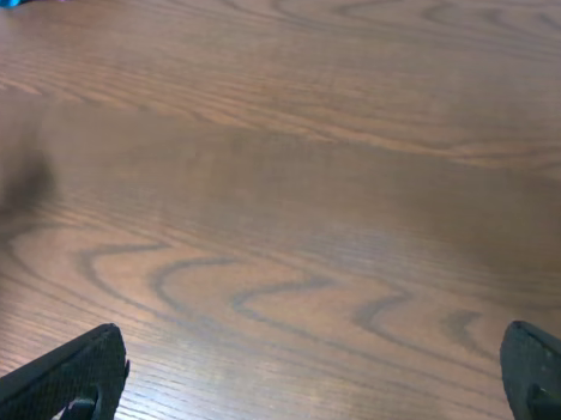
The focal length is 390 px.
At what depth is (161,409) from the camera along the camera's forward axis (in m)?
0.394

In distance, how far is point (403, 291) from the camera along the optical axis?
0.409 meters

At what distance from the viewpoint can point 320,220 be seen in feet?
1.496

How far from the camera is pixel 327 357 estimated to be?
0.392 m

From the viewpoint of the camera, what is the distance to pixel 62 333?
440 mm

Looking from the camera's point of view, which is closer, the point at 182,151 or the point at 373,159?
the point at 373,159

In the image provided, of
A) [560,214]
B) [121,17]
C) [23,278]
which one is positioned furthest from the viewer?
[121,17]

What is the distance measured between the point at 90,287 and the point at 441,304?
391 mm

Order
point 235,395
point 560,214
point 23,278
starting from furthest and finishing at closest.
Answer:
point 23,278, point 560,214, point 235,395

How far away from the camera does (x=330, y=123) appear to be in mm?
511

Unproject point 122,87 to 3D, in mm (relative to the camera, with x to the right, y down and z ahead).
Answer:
(-228, -178, 581)

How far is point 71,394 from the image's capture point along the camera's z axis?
7.8 centimetres

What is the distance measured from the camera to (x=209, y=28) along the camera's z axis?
613mm

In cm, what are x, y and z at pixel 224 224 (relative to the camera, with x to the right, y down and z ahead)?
(-6.5, 1.7, 46.9)

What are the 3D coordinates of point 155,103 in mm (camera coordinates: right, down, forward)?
(-175, -151, 561)

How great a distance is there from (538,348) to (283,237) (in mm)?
379

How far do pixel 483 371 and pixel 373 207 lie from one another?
0.671 feet

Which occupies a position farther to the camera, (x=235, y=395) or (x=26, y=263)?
(x=26, y=263)

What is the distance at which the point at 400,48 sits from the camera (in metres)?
0.550

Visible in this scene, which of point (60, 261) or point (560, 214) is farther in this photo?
point (60, 261)

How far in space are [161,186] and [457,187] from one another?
0.365 metres

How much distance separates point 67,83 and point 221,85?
23.6cm

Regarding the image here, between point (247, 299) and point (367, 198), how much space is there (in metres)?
0.182
